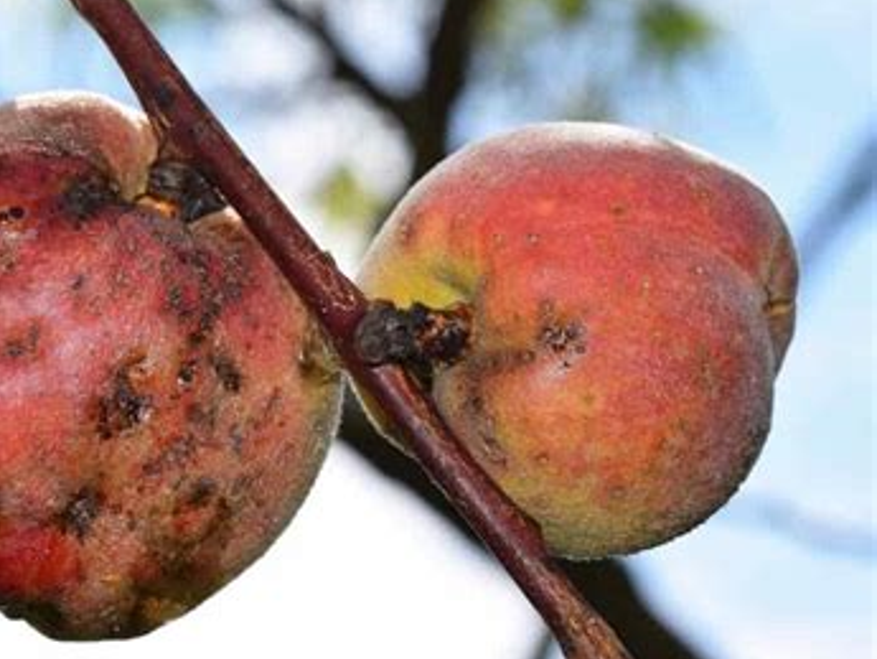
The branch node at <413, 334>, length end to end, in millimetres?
Best guess, 13 millimetres.
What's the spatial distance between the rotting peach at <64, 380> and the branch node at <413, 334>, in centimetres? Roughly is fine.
It's about 4 centimetres.
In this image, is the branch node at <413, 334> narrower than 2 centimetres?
Yes.
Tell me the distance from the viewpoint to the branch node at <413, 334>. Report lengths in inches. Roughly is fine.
It's roughly 14 inches from the lens.
